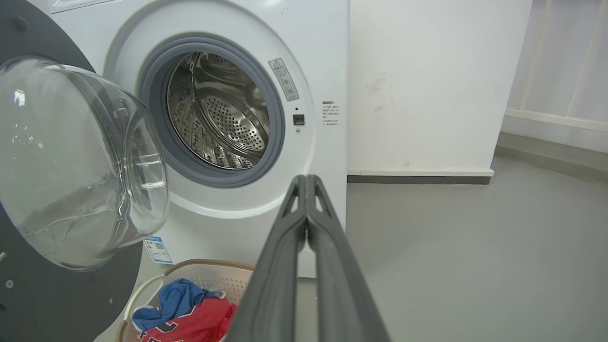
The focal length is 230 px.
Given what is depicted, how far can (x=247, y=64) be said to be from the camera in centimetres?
44.5

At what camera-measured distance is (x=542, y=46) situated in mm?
1109

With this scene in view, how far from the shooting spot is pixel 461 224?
85.3 centimetres

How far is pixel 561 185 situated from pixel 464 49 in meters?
0.778

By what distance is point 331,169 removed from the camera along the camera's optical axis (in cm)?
49.4

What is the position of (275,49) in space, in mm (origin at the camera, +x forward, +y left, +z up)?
(424, 46, 216)

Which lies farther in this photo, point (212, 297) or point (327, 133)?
point (212, 297)

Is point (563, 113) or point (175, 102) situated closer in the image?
point (175, 102)

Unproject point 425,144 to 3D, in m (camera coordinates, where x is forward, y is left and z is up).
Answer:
(1.030, -0.546, 0.111)

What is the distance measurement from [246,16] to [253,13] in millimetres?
21

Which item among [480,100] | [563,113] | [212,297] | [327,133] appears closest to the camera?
[327,133]

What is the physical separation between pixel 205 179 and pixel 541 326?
884mm

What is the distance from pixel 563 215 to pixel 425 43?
0.828 metres

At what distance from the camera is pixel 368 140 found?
1069mm

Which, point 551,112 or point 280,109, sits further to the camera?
point 551,112

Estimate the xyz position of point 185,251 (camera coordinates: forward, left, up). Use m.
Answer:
(0.699, 0.346, -0.245)

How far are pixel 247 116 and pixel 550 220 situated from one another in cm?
118.0

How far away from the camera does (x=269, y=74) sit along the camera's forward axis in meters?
0.449

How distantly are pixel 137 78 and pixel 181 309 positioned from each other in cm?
49.7

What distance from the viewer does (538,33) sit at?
3.576 feet

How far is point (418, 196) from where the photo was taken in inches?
40.50

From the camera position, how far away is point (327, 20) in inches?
14.80

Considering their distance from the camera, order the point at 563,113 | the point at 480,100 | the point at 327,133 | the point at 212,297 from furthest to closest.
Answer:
the point at 563,113 > the point at 480,100 > the point at 212,297 > the point at 327,133
